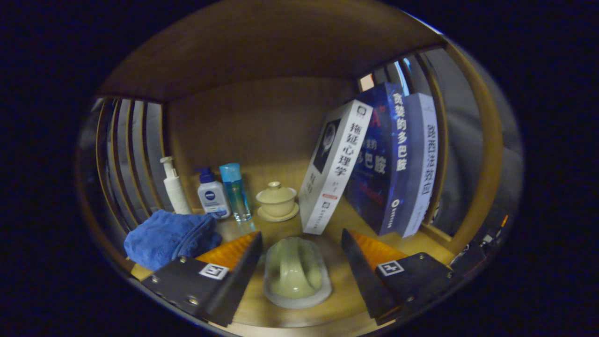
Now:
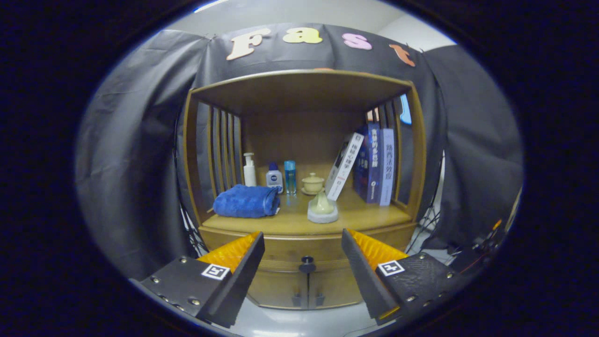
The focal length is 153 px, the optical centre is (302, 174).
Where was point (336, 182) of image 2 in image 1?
[321, 204]
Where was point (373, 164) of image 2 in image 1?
[399, 166]
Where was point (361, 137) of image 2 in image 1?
[368, 110]
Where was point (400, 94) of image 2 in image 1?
[430, 48]
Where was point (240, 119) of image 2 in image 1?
[161, 105]
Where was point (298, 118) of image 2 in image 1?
[247, 90]
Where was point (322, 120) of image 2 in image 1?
[287, 91]
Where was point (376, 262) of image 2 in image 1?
on the gripper
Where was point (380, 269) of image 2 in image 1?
on the gripper
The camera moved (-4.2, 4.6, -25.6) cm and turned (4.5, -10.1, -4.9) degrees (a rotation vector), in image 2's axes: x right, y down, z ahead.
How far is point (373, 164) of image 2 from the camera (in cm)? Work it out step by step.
In image 1: (399, 166)
Lens distortion: too large to triangulate
Estimated depth ≈ 41.0 cm
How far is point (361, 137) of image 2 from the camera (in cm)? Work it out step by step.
In image 1: (368, 110)
Lens distortion: too large to triangulate
Estimated depth ≈ 44.0 cm
